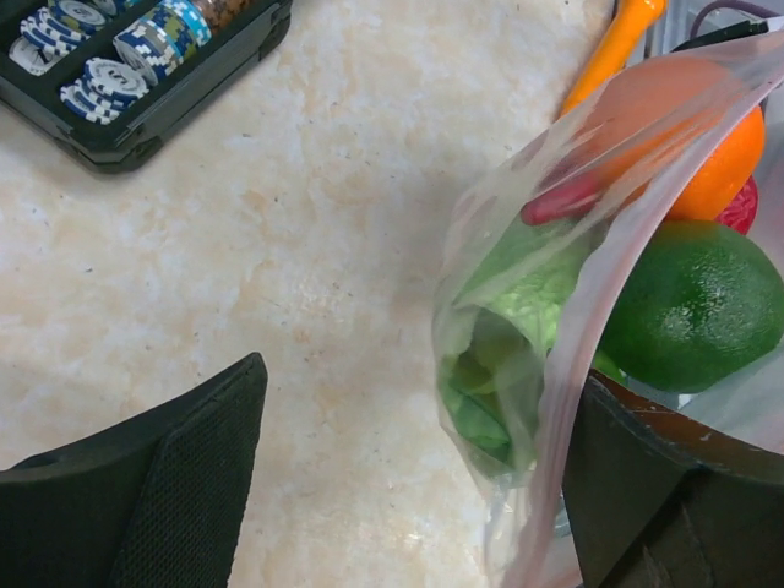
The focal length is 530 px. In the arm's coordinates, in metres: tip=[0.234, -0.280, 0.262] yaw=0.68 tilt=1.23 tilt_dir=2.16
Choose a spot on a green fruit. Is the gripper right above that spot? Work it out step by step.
Green fruit: at (700, 312)
Going straight down, the gripper lands at: (322, 436)
Error right in the image ≈ 0.110 m
Error up in the image ≈ 0.026 m
Image right, in the arm's axes = (cos(yaw), sin(yaw)) = (cos(0.68), sin(0.68)) = (0.778, 0.629)
Image up, in the arm's axes = (-sin(yaw), cos(yaw)) = (-0.629, 0.778)
Move = error right · image right + error up · image up = 0.110 · (0.778, 0.629) + 0.026 · (-0.629, 0.778) = (0.069, 0.089) m
Target = tip + move = (0.234, -0.280) + (0.069, 0.089) = (0.303, -0.191) m
Distance to move = √(0.069² + 0.089²) = 0.113 m
Lined up (within 0.02 m)? 0.113 ≥ 0.02, so no
